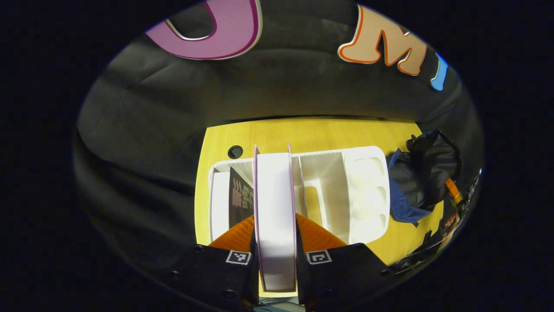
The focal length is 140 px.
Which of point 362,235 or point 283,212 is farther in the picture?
point 362,235

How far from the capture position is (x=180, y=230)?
0.487 m

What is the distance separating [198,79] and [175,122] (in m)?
0.222

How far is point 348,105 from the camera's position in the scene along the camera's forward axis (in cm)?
35.7

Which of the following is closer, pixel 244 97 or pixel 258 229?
pixel 258 229

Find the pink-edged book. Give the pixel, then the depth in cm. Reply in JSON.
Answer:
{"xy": [275, 208], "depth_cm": 10.2}

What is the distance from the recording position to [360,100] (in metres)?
0.329

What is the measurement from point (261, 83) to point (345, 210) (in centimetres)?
36.4

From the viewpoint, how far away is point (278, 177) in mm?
114

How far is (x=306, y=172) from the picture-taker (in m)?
0.318

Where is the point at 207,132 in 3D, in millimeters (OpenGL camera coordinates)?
(-260, 108, -467)

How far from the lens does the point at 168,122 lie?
0.353 meters

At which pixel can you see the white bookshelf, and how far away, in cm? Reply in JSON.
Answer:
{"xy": [364, 195], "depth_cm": 22.0}

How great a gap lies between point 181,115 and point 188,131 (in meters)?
0.099

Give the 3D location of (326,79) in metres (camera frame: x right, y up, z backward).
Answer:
(0.120, 0.214, -0.265)

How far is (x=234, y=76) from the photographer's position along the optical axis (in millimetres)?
255

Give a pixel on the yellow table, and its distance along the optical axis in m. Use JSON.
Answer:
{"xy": [311, 134], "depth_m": 0.435}

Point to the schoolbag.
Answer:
(422, 177)

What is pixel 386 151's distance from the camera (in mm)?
409

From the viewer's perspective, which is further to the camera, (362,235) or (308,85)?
(308,85)

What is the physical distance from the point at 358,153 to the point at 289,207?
0.676ft
